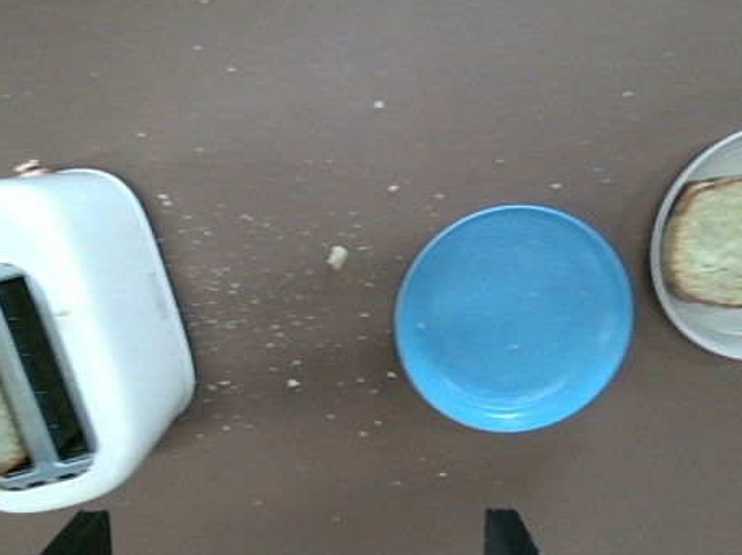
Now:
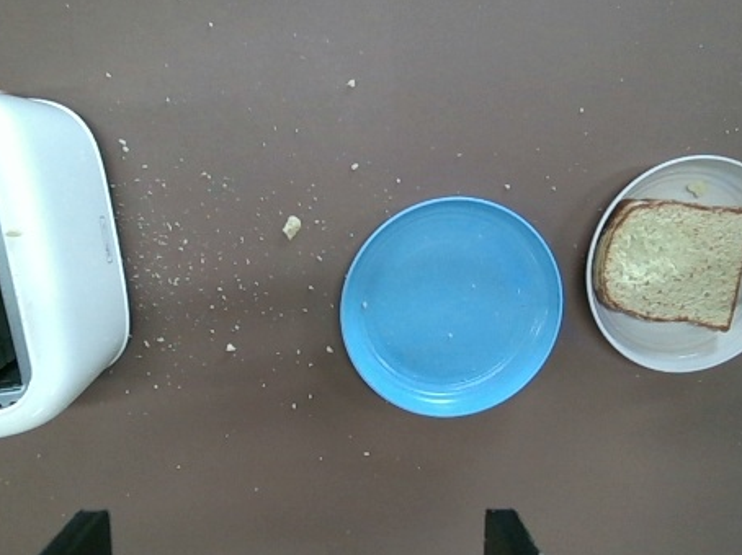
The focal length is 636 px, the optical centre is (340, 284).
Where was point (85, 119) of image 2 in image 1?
[125, 180]
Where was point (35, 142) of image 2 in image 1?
[73, 221]
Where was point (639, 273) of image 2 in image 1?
[713, 259]
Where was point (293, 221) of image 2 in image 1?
[338, 251]
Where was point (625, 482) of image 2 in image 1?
[725, 479]
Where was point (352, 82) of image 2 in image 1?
[379, 103]
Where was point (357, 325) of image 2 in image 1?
[416, 347]
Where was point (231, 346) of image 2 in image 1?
[293, 382]
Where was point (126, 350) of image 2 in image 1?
[194, 395]
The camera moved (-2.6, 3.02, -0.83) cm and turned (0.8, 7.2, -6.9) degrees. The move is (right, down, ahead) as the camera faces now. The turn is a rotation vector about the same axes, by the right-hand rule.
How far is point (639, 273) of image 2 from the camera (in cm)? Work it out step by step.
Same point in image 1: (713, 259)
Lens distortion: small
Without the rotation = (713, 259) rotated by (-0.8, -7.2, 6.9) degrees = (612, 307)
Shift in y = 307 - 273 = 34 px
Pixels from centre = 307 - 284 = 23 px
Depth = (focal length * move down - pixels from centre * move ahead) / shift = (636 * 3.02 - 23 * (-0.83)) / 34 = (1920.72 - (-19.09)) / 34 = 1939.81 / 34 = 57.1 cm
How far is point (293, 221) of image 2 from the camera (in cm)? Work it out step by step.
Same point in image 1: (338, 251)
Lens distortion: small
Without the rotation = (338, 251) rotated by (-0.8, -7.2, 6.9) degrees = (261, 255)
Shift in y = 255 - 221 = 34 px
Pixels from centre = 255 - 284 = -29 px
Depth = (focal length * move down - pixels from centre * move ahead) / shift = (636 * 3.02 - (-29) * (-0.83)) / 34 = (1920.72 - 24.07) / 34 = 1896.65 / 34 = 55.8 cm
